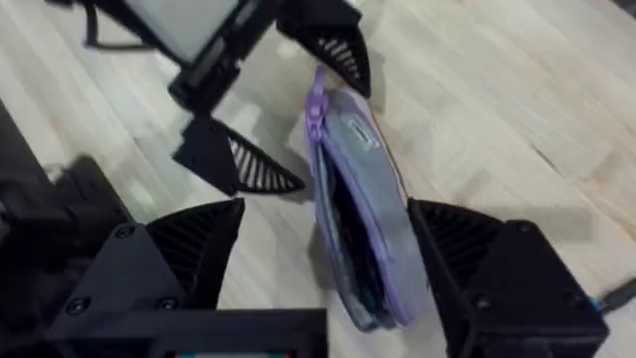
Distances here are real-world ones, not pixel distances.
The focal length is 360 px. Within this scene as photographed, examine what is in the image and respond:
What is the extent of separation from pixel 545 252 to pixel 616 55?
300 mm

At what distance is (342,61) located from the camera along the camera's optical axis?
0.301 metres

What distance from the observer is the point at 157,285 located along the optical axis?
11.6 cm

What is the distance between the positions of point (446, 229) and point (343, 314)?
251 mm

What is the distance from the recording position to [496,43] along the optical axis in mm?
350

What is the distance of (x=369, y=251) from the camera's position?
0.991 ft

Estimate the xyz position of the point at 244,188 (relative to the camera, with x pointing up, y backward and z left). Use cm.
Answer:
(-1.1, -27.2, 5.8)

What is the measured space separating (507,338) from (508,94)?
0.298 m

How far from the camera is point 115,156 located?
0.463 meters

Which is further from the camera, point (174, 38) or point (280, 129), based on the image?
point (280, 129)

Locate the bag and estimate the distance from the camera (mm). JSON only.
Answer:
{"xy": [373, 229], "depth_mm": 263}

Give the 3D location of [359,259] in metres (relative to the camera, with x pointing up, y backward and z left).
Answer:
(-0.072, -0.307, -0.031)

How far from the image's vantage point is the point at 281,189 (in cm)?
29.6

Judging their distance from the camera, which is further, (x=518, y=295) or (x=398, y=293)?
(x=398, y=293)

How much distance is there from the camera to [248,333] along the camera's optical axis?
0.312ft

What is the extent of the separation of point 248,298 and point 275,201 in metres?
0.110

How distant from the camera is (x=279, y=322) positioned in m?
0.098

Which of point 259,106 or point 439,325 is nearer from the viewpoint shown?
point 439,325
